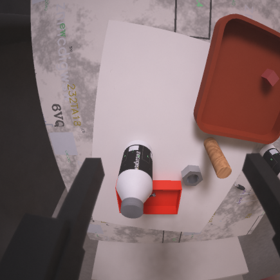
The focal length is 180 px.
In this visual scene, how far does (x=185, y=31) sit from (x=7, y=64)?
46.7cm

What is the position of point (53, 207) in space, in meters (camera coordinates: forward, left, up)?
(0.649, 0.358, -0.270)

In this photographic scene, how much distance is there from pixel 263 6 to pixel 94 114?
34.8cm

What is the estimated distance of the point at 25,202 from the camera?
1.575ft

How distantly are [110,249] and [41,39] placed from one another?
711 mm

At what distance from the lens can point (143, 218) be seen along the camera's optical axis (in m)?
0.451

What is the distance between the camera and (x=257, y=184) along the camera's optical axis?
0.079m

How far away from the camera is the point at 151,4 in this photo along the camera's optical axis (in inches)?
8.53

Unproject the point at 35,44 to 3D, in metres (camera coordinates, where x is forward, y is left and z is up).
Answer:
(0.253, 0.186, 0.164)

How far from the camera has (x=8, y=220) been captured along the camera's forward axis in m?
0.386

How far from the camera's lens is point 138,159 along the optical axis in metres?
0.281

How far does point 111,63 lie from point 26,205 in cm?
50.5

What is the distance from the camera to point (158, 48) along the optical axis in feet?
0.818

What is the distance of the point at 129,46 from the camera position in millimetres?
251

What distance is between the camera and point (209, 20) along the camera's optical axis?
0.221 meters

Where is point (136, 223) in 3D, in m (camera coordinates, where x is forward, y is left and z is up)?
(0.465, 0.014, -0.230)

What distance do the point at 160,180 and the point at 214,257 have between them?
1.549 ft

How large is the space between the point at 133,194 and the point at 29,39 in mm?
540
